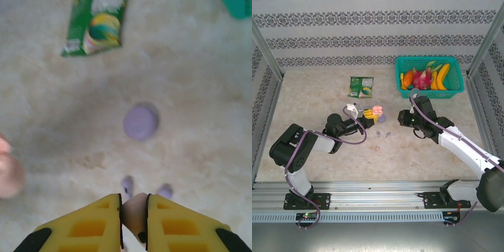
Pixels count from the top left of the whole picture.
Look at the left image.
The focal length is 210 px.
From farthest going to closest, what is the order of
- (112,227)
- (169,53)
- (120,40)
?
(120,40), (169,53), (112,227)

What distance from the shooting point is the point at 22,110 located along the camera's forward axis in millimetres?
458

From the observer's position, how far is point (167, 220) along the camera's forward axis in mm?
69

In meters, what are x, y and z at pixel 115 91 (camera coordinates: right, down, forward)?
(-0.017, -0.057, 0.342)

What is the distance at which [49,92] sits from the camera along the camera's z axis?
1.402ft

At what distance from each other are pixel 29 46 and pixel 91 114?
29.7 centimetres

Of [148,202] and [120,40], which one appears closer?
[148,202]

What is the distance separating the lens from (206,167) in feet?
0.795

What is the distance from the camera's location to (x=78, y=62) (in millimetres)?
406

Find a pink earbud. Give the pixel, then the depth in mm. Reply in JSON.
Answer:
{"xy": [133, 211], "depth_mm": 87}

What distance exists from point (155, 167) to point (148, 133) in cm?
4.6

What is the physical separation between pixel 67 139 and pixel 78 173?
6.6 centimetres

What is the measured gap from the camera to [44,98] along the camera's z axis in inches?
16.92

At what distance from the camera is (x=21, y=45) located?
1.747ft

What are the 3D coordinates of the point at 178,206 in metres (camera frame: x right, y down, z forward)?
(0.020, 0.031, 0.077)

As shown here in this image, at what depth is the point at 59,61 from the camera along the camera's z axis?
17.22 inches

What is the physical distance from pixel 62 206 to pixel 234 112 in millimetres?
292

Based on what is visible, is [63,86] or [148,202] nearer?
[148,202]
